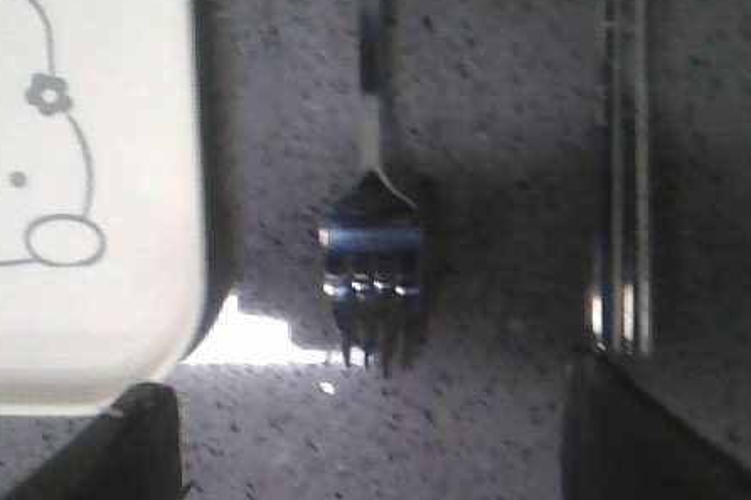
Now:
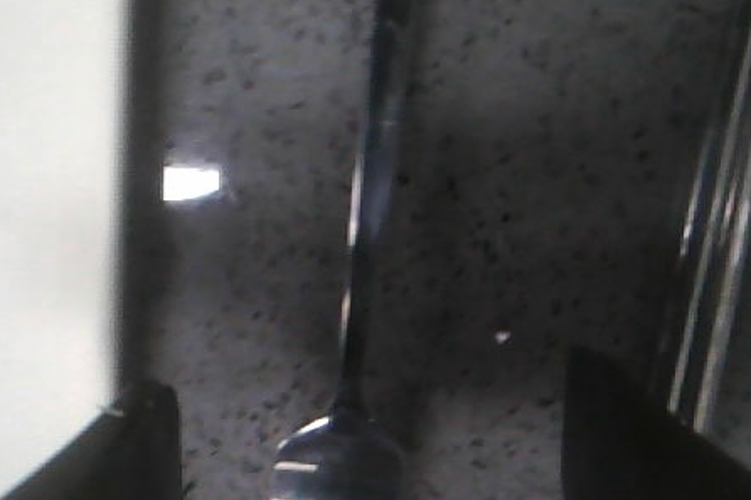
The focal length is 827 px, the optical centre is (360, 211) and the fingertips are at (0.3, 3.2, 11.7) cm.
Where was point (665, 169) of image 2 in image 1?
out of view
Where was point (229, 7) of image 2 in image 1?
out of view
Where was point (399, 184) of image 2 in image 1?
[390, 25]
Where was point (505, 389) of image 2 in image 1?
[492, 178]
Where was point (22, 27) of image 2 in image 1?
out of view
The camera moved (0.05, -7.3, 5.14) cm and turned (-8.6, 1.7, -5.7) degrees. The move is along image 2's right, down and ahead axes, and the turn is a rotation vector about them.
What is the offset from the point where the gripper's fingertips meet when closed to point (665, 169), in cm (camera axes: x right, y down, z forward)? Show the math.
In image 1: out of view, so can't triangulate
Estimated depth: about 15.0 cm
Right of the camera = (x - centre x) * depth / focal length = (665 - 360) * 15.0 / 827 = 5.5 cm
Down from the camera = (y - centre y) * depth / focal length = (169 - 211) * 15.0 / 827 = -0.8 cm
From the fingertips = (right, down, depth) - fingertips = (5.5, -0.8, 15.0) - (0.3, 3.2, 11.7) = (5.2, -4.0, 3.3) cm
If I closed now, would that point be between the fingertips? no
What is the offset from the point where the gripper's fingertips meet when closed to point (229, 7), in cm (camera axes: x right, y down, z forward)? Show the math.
In image 1: out of view, so can't triangulate
Estimated depth: about 14.6 cm
Right of the camera = (x - centre x) * depth / focal length = (229 - 360) * 14.6 / 827 = -2.3 cm
Down from the camera = (y - centre y) * depth / focal length = (7 - 211) * 14.6 / 827 = -3.6 cm
From the fingertips = (right, down, depth) - fingertips = (-2.3, -3.6, 14.6) - (0.3, 3.2, 11.7) = (-2.6, -6.8, 2.9) cm
If I closed now, would that point be between the fingertips? no
